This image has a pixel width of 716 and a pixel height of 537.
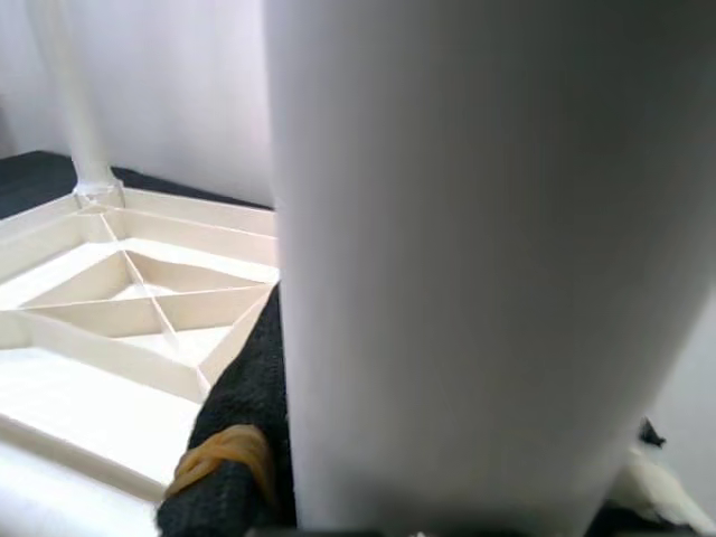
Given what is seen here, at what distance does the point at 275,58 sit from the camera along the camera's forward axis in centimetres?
5.4

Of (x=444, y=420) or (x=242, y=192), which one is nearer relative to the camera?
(x=444, y=420)

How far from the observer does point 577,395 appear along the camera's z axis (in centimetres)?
6.0

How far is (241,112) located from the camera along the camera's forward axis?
57.8 centimetres

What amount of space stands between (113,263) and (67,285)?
0.05 metres

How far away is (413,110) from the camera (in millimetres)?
47

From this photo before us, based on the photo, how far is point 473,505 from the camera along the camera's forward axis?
0.225 ft

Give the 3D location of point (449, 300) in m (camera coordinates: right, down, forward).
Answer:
(0.011, 0.005, 0.055)

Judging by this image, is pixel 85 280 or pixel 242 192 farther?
pixel 242 192

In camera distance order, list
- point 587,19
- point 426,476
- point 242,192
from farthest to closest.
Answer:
1. point 242,192
2. point 426,476
3. point 587,19

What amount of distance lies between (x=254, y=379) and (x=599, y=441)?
0.176 ft

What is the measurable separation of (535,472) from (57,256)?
0.49m

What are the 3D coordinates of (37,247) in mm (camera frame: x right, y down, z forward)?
(-312, -15, 438)

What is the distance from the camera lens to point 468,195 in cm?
4.9

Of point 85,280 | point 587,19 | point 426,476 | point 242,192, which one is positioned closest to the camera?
point 587,19

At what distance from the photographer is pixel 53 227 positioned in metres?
0.47

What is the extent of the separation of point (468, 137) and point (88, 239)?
1.673ft

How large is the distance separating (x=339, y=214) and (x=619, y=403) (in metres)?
0.05

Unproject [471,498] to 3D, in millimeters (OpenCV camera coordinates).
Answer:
(17, 36, 68)

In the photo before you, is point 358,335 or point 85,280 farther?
point 85,280

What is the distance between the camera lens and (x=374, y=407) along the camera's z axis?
64mm

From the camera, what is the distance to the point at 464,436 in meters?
0.06

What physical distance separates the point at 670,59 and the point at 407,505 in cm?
6.8
